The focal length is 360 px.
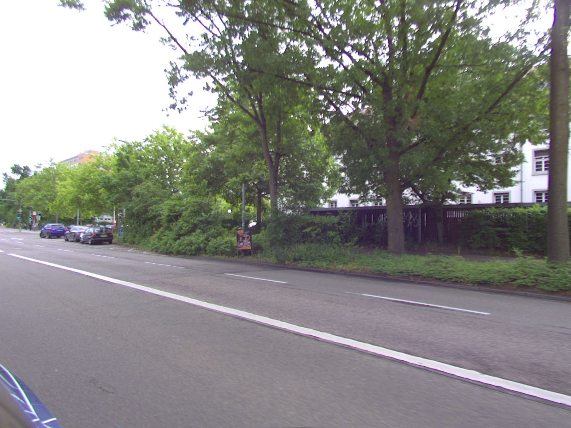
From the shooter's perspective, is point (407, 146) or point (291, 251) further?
point (291, 251)

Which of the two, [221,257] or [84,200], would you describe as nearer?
[221,257]

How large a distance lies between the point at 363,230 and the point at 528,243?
8.31 m

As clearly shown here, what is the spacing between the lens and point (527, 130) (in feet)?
48.8

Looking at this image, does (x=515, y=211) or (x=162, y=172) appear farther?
(x=162, y=172)

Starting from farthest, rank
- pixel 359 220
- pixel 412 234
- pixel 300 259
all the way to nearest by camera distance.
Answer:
pixel 412 234, pixel 359 220, pixel 300 259

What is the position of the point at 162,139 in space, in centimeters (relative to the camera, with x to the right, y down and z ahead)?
(-1277, -754, 3781)

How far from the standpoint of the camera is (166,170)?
41787 mm

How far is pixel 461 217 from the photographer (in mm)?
19430

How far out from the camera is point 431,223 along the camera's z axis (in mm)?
20571

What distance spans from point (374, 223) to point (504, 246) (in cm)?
760

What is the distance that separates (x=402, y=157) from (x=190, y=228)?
40.3 ft

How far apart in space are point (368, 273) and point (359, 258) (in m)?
2.48

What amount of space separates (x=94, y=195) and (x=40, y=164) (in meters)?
29.4

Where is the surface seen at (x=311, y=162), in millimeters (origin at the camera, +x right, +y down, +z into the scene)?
(2209, -4259, 30107)

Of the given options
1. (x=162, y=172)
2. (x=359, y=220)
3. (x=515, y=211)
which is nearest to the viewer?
(x=515, y=211)

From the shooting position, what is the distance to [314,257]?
13.0m

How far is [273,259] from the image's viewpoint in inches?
597

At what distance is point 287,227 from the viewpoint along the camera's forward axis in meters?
15.0

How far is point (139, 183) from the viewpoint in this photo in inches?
1085

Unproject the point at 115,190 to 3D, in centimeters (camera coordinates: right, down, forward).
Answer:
(-1380, -189, 2967)

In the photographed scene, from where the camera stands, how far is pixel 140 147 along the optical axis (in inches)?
1485

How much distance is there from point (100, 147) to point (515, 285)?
5171 centimetres
